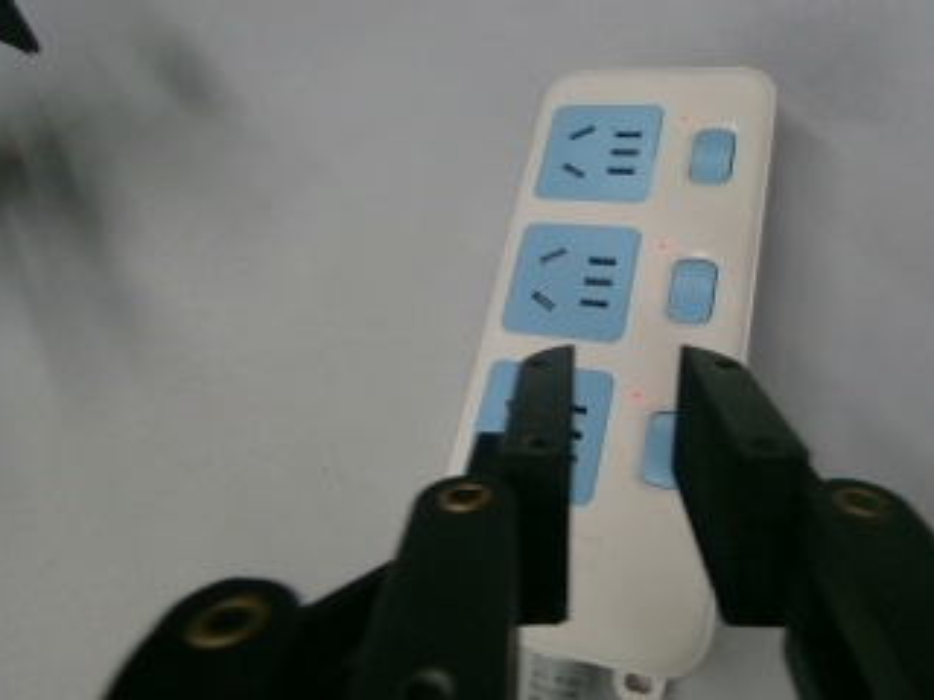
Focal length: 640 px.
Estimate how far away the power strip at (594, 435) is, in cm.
17.6
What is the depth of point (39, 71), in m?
0.335
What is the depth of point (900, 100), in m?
0.199
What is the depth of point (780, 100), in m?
0.211
